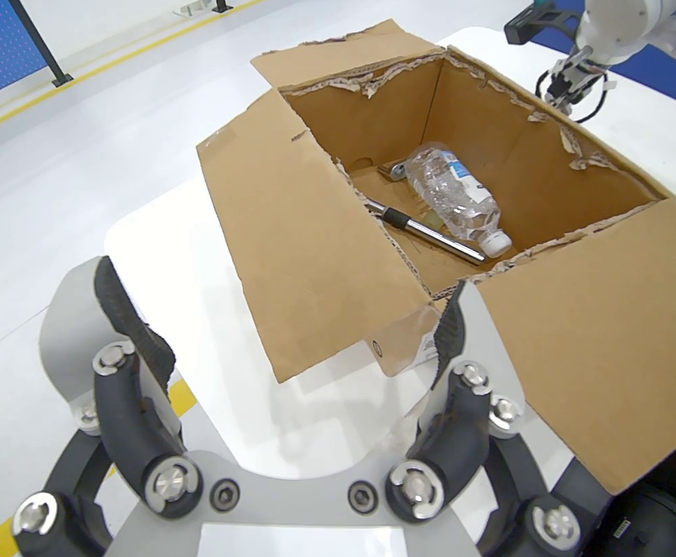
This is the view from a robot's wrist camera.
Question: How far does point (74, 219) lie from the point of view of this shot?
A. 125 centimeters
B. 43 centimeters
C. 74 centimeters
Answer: A. 125 centimeters

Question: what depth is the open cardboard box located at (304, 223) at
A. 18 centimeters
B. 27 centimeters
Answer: B. 27 centimeters

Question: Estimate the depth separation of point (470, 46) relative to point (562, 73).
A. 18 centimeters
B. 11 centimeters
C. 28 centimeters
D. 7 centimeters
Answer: C. 28 centimeters

